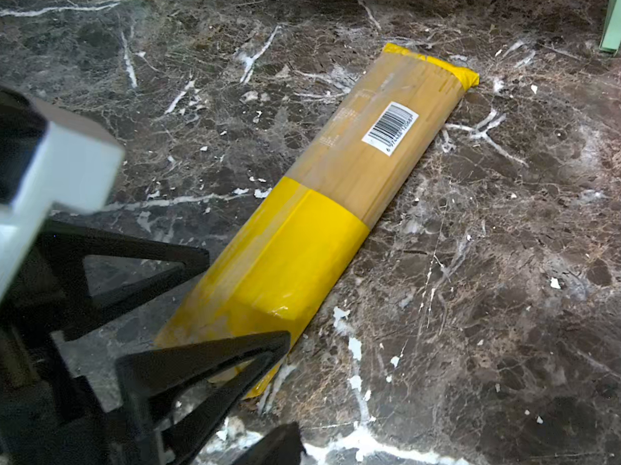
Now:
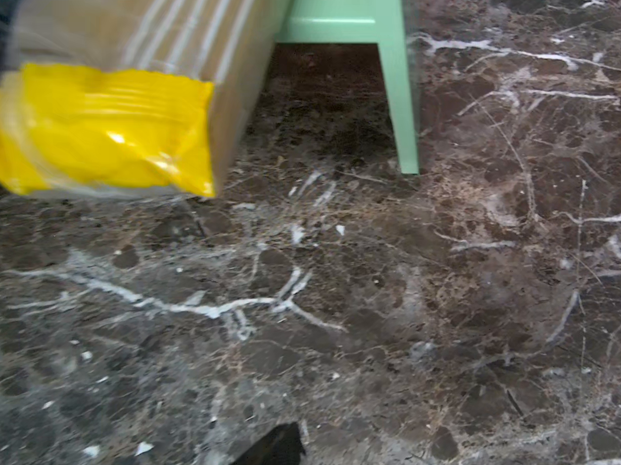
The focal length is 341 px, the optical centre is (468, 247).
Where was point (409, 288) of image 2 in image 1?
[587, 146]
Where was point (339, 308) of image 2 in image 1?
[524, 147]
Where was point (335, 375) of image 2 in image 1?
[513, 195]
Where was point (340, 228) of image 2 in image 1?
[534, 87]
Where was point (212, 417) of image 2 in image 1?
[416, 198]
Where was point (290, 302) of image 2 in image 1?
[484, 134]
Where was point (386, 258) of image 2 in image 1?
[571, 118]
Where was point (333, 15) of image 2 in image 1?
out of view
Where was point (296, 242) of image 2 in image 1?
[495, 91]
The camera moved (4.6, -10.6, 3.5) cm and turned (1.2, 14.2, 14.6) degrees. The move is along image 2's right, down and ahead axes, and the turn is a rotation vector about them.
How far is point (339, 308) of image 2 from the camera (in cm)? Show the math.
Same point in image 1: (524, 147)
Lens distortion: small, but non-square pixels can throw off triangulation
Depth: about 23.1 cm
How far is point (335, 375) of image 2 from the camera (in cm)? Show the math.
Same point in image 1: (513, 195)
Lens distortion: small, but non-square pixels can throw off triangulation
Depth: about 21.4 cm
